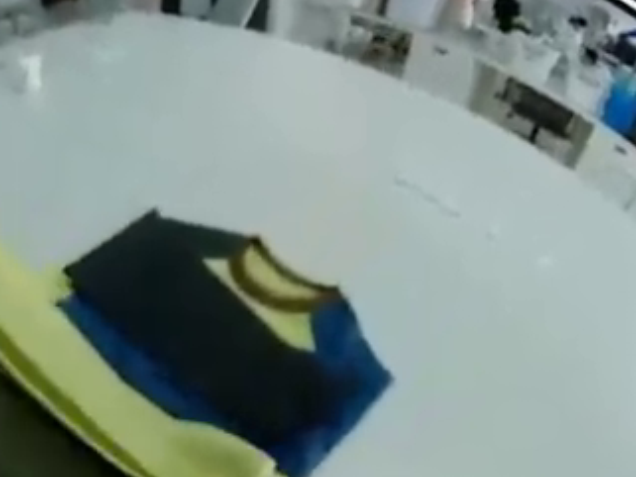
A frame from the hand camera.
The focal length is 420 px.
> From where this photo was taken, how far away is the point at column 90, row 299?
approx. 384 millimetres
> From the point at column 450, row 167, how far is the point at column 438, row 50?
approx. 1859 millimetres
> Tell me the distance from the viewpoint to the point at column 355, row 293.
approx. 475 millimetres
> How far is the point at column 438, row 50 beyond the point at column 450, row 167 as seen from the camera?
approx. 1490 millimetres
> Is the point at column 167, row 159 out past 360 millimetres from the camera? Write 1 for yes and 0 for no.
1
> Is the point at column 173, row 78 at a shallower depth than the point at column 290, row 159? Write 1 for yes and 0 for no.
0
